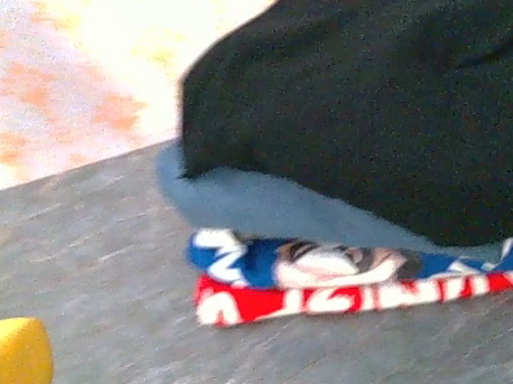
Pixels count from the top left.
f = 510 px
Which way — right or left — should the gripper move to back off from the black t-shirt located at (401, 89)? left
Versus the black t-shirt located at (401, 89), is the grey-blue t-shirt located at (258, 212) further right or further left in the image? left
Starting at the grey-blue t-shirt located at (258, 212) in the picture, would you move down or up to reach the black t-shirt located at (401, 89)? up
